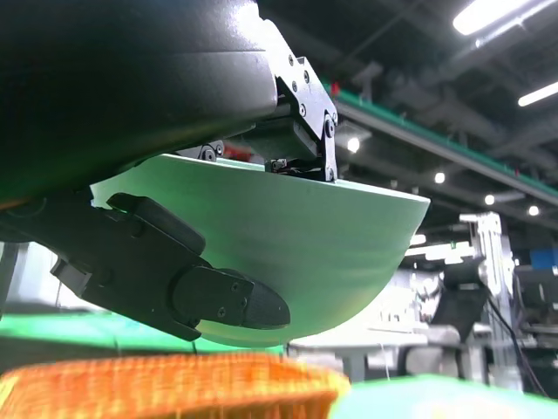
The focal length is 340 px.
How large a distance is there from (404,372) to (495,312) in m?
1.08

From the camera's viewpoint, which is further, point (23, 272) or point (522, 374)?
point (522, 374)

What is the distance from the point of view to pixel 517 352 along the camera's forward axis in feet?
7.45

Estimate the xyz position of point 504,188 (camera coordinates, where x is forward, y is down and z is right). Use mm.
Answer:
(5137, -340, 3328)

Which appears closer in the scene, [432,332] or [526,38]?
[432,332]

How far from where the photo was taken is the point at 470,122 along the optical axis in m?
4.07

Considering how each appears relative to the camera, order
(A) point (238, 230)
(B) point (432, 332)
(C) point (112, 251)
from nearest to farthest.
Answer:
(C) point (112, 251), (A) point (238, 230), (B) point (432, 332)

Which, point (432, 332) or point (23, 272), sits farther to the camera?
point (432, 332)

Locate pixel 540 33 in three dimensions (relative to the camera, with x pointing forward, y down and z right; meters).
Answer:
(3.017, -1.576, 2.285)

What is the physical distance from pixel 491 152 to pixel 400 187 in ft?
4.24

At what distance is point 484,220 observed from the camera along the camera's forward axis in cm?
243.1

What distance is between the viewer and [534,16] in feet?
9.45

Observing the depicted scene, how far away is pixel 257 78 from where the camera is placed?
0.07 m

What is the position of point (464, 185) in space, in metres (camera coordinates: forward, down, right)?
(5.130, -0.377, 2.706)

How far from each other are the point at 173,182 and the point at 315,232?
48 mm

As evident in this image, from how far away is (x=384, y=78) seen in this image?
3522 mm

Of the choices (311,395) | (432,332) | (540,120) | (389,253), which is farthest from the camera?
(540,120)

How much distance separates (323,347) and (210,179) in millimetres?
1136

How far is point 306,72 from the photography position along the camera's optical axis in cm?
10.9

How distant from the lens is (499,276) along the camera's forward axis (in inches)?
93.59

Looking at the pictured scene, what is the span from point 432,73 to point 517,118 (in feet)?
4.51

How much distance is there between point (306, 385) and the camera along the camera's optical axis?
0.30m

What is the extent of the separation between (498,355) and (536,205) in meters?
4.39
